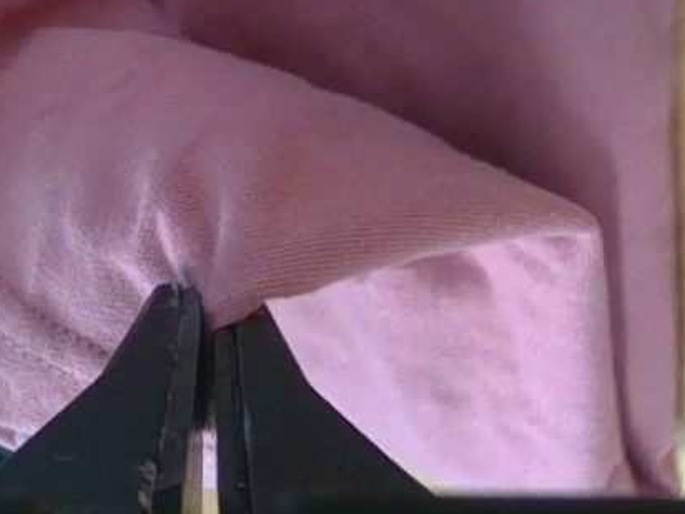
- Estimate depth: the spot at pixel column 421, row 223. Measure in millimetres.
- 154 millimetres
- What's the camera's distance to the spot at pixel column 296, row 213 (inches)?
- 5.7 inches
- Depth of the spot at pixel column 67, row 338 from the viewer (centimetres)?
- 15.3 centimetres
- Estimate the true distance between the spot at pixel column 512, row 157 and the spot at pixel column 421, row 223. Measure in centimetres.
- 5.9 centimetres
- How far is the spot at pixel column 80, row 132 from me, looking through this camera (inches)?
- 6.6 inches
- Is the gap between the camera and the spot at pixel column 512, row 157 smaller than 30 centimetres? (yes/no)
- yes
